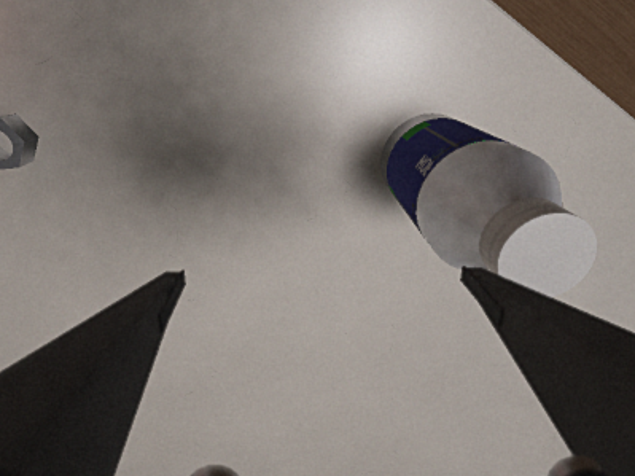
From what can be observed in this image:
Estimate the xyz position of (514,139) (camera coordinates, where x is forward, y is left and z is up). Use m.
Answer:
(0.228, -0.109, 0.056)

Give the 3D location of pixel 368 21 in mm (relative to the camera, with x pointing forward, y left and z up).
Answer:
(195, -25, 108)

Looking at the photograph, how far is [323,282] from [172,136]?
12.7 centimetres

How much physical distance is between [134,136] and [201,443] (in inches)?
9.32

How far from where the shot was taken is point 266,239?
0.24m

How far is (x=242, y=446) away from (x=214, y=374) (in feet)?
0.24

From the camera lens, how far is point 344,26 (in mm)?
195

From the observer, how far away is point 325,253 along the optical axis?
252mm

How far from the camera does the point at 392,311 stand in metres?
0.27

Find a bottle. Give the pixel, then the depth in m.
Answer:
[486,204], 0.139 m

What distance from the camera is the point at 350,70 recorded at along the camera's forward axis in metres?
0.20

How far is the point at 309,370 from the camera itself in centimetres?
29.2

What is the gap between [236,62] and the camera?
19.9cm

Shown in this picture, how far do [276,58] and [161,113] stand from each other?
6.7cm

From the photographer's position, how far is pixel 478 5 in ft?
0.64
